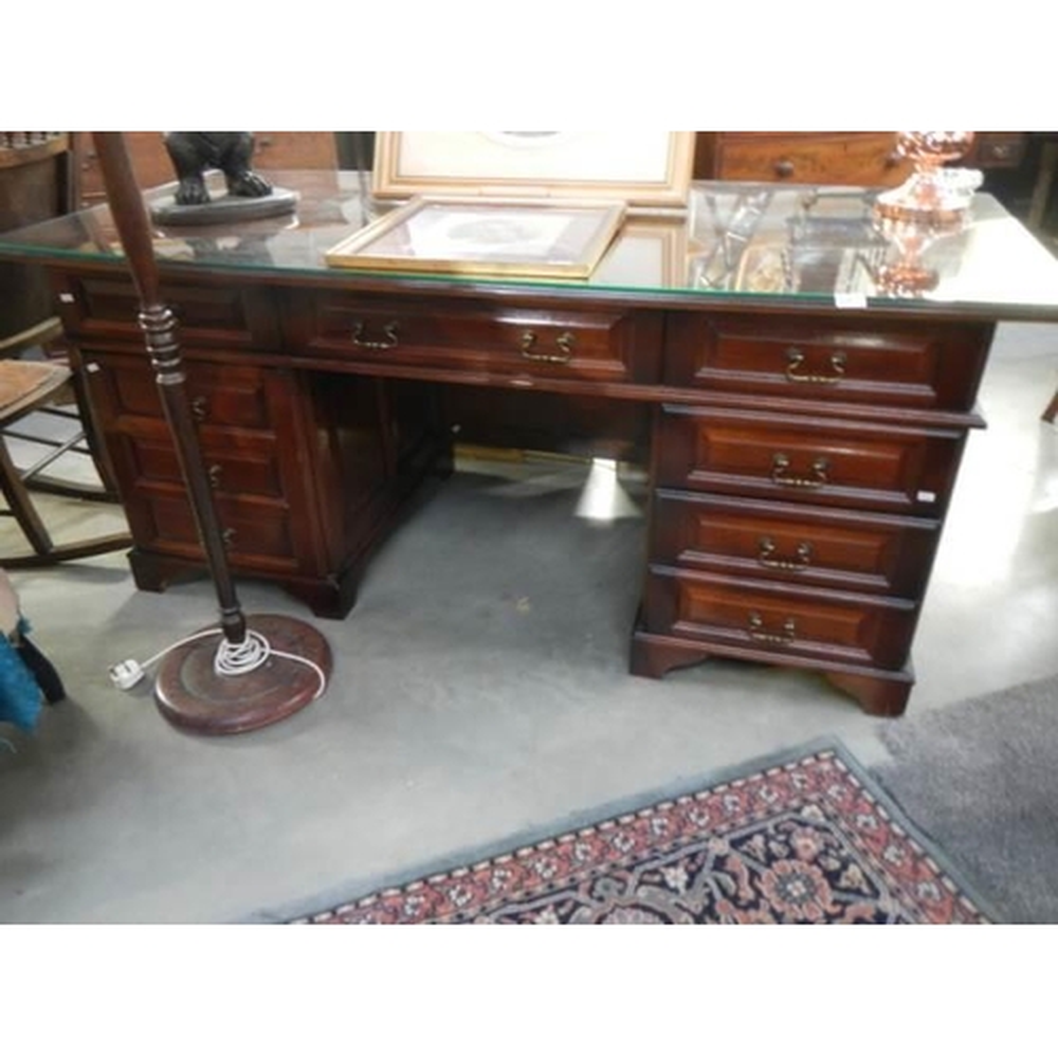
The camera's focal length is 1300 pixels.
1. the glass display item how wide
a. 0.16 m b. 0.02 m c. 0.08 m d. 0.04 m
a.
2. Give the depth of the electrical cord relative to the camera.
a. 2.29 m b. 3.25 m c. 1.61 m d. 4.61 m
a.
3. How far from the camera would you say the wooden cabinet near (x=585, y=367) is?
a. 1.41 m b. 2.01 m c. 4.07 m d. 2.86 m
b.
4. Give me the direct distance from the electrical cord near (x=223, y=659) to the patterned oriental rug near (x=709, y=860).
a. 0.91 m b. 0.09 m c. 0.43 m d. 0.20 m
a.
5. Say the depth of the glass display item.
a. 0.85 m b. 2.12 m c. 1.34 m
b.
